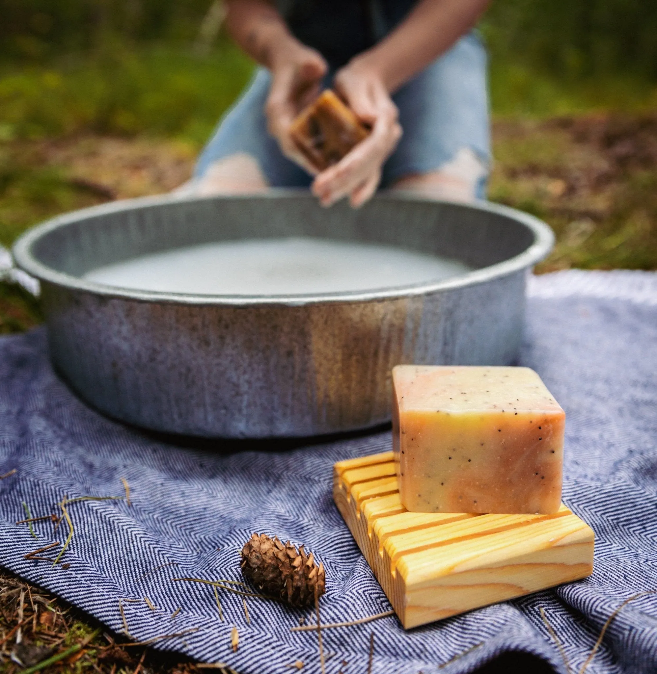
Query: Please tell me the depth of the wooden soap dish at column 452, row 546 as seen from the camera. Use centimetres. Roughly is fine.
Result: Approximately 43 centimetres.
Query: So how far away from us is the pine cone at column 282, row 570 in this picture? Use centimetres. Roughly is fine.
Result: About 44 centimetres from the camera.
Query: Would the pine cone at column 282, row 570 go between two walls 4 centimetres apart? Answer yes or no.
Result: yes
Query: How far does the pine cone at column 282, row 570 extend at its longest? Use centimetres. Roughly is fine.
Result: About 4 centimetres.
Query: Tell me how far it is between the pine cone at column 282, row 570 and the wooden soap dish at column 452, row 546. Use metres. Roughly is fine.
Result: approx 0.07 metres
